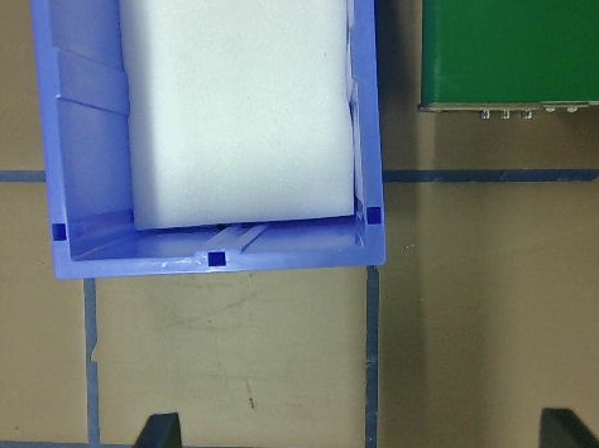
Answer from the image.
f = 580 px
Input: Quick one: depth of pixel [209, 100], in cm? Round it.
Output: Approximately 45 cm
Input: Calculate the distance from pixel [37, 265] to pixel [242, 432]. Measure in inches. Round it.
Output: Approximately 9 in
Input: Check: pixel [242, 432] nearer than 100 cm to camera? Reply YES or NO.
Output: YES
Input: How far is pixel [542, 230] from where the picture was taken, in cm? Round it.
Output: Approximately 47 cm
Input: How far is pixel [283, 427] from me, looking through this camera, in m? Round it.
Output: Approximately 0.51 m
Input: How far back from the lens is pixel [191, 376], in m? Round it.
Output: Approximately 0.51 m
